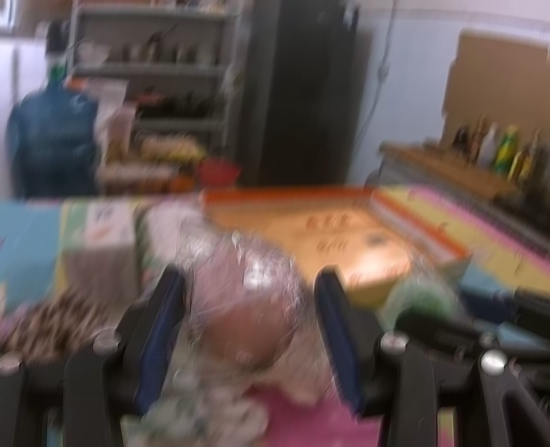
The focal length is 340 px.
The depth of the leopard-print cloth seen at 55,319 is 19 centimetres.
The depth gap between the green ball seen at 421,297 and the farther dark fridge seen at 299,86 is 184 centimetres.
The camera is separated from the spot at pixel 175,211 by 34 centimetres.
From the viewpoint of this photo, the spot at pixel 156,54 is 184 centimetres away.
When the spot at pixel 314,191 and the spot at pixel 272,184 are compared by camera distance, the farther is the spot at pixel 272,184.
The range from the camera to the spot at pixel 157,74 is 204 centimetres.
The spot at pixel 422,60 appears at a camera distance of 174 centimetres.
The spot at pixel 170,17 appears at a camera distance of 185 centimetres.
